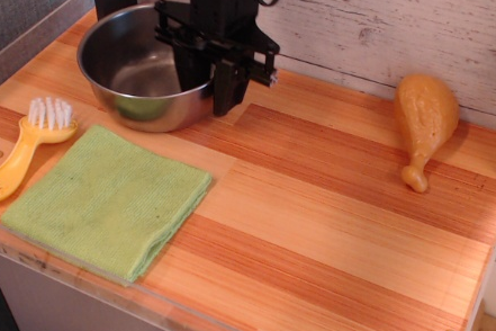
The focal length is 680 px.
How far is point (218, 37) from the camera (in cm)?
46.2
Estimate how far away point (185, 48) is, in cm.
48.2
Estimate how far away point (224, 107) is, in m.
0.49
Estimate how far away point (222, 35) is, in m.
0.46
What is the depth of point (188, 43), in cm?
48.6
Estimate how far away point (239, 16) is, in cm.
46.8
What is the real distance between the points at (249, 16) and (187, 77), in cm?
6.3
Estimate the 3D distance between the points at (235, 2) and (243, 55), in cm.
3.6
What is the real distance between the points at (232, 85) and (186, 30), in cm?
5.2
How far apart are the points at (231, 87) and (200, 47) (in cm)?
3.7
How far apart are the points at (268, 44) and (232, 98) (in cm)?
5.0
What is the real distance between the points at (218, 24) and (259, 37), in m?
0.03
